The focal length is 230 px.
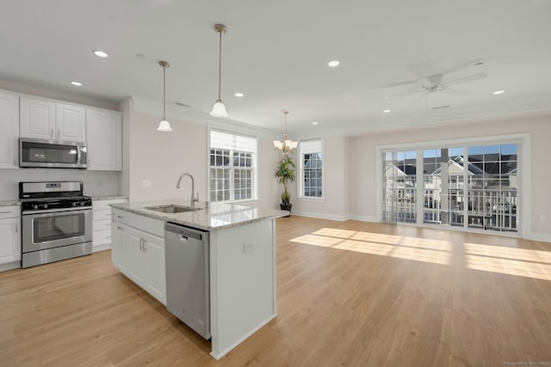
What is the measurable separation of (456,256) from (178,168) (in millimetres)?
5468

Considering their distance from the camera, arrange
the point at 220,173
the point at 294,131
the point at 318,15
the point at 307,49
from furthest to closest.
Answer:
1. the point at 294,131
2. the point at 220,173
3. the point at 307,49
4. the point at 318,15

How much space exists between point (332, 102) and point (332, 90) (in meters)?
0.69

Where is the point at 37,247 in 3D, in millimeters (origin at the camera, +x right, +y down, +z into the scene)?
(-3537, 959, 3484)

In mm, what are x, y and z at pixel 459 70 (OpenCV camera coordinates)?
(2585, -1598, 3299)

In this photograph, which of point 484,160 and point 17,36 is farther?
point 484,160

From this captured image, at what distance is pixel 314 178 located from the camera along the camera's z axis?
7.65m

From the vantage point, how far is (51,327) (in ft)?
6.73

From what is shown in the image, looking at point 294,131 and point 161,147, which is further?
point 294,131

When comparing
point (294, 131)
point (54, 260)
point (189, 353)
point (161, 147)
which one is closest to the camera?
point (189, 353)

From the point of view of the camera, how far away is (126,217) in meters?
2.76

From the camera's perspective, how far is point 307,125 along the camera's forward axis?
698 centimetres

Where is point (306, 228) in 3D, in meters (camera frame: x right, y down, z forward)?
(0.78, 1.14, 5.99)

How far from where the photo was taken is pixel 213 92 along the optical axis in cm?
418

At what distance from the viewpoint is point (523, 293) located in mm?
2611

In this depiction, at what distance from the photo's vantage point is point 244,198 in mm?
6895

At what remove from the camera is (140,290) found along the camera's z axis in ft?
8.89

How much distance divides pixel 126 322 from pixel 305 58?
348 centimetres

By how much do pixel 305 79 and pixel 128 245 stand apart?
3.35 meters

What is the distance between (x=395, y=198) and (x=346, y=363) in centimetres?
576

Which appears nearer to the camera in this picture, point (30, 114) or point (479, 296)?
point (479, 296)

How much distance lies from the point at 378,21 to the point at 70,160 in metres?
4.94

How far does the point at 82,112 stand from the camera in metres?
4.12
